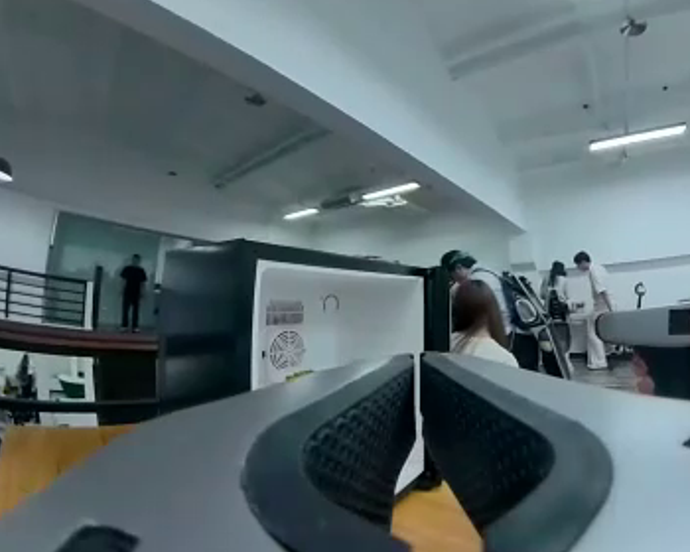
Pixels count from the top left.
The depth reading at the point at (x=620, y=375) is nine feet.
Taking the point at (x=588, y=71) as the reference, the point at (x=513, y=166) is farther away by six feet.
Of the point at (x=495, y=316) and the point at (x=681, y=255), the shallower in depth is the point at (x=495, y=316).
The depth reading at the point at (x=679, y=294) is nine feet.
